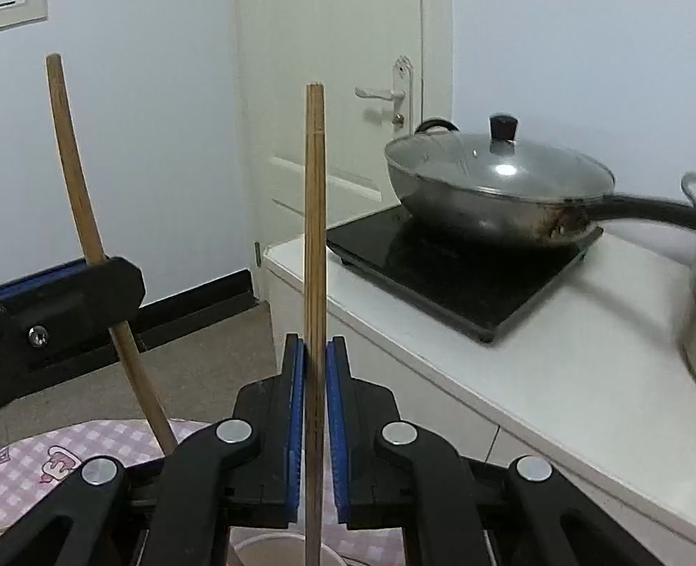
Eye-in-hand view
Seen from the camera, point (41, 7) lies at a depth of 934 millimeters.
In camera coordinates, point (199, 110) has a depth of 1467 millimeters.
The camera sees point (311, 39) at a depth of 1088 millimeters.
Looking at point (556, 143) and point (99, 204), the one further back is point (99, 204).
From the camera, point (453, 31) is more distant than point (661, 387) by 401 millimeters.
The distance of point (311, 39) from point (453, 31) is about 494 millimeters.
